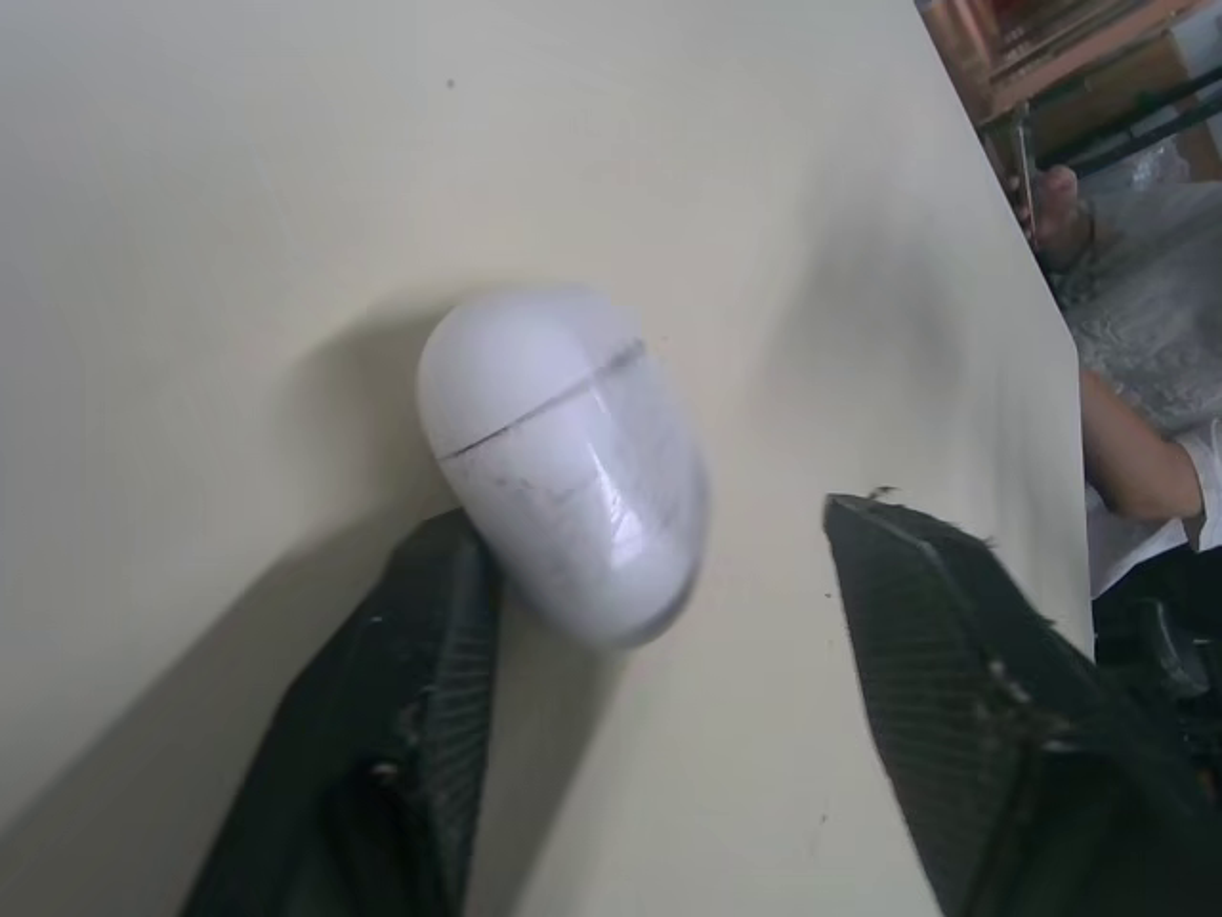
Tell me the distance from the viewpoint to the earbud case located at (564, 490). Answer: Its depth is about 8.2 centimeters.
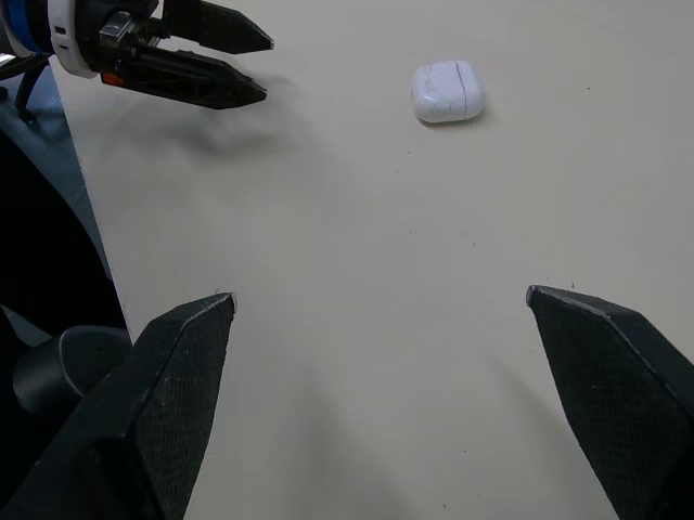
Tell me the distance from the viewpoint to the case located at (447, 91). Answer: Its depth is about 25.8 centimeters.
